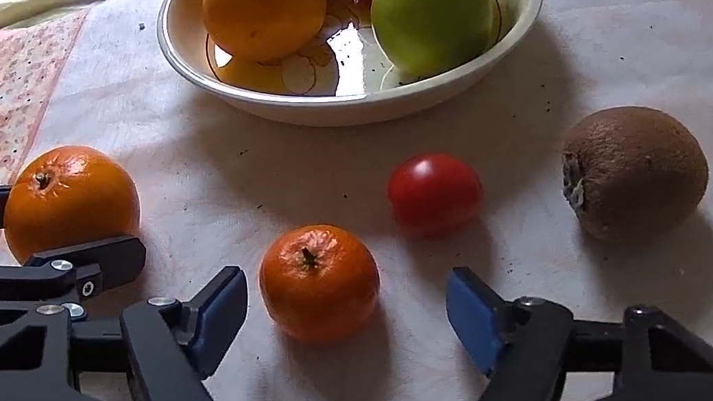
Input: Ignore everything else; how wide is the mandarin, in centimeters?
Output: around 3.7 cm
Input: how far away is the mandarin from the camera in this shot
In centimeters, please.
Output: around 15.0 cm
